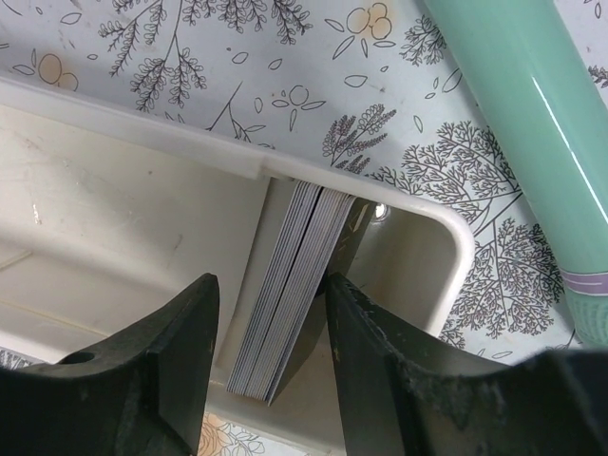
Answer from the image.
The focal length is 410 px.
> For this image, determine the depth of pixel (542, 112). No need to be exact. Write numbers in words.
fourteen centimetres
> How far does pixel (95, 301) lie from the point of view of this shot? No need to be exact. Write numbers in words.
eighteen centimetres
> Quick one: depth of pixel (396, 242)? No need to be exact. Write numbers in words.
nineteen centimetres
